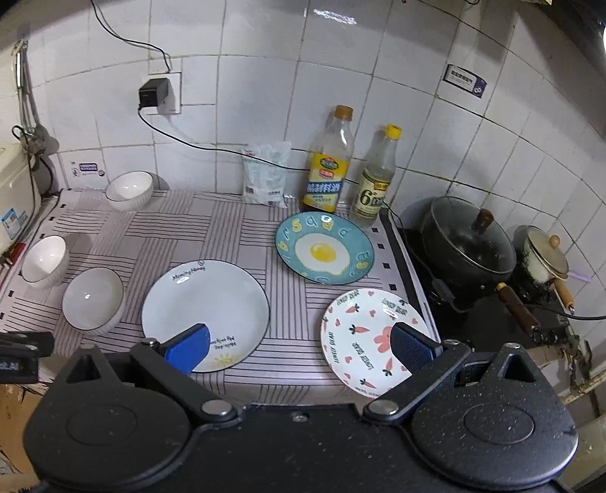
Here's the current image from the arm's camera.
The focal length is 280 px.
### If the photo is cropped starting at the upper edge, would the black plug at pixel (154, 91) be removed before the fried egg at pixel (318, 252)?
yes

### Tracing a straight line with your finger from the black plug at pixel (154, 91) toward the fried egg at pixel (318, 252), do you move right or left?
right

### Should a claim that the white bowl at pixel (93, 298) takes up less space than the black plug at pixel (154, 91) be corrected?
yes

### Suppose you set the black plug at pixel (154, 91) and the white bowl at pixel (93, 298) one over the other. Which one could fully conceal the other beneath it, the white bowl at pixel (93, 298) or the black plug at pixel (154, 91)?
the white bowl

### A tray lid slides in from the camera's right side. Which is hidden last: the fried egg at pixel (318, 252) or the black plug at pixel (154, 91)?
the black plug

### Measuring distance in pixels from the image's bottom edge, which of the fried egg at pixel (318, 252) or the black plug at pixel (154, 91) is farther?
the black plug

